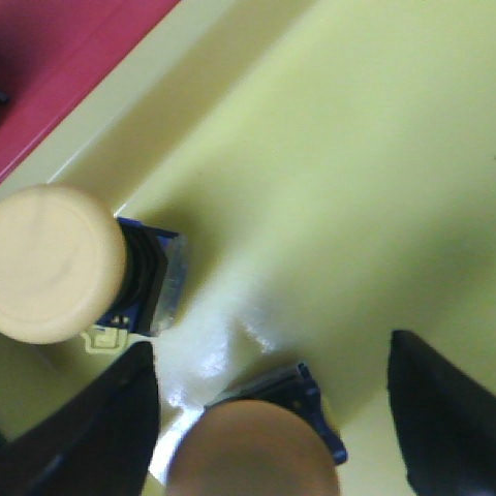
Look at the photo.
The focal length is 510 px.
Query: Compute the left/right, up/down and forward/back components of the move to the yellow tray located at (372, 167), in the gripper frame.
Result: Right: 3.6 cm, up: 2.7 cm and forward: 9.3 cm
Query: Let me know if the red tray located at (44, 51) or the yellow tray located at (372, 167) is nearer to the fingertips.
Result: The yellow tray
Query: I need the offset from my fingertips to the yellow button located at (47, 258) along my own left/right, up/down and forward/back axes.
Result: Left: 5.5 cm, up: 2.4 cm and forward: 1.2 cm
